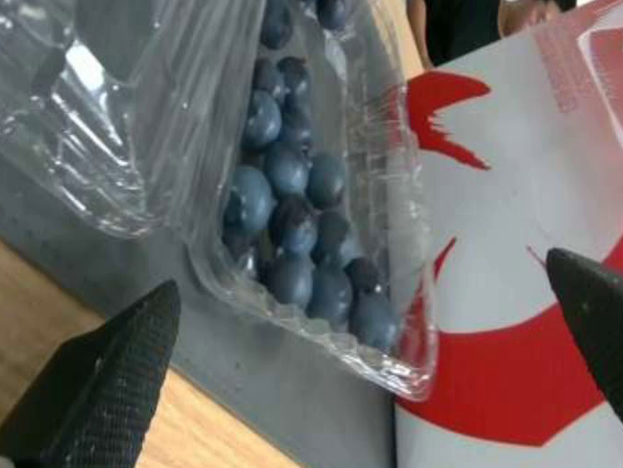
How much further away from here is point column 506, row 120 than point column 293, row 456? By about 0.150 metres.
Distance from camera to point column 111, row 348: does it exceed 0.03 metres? yes
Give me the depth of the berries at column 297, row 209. Looks like 0.157 metres.
